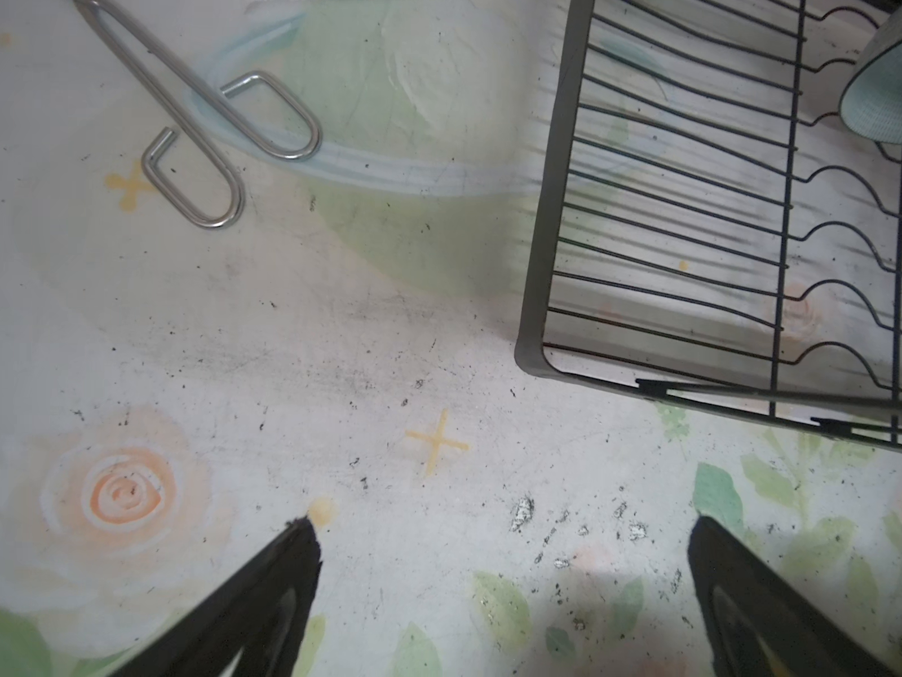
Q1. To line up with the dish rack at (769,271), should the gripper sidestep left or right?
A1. right

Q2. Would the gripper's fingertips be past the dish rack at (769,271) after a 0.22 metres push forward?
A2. yes

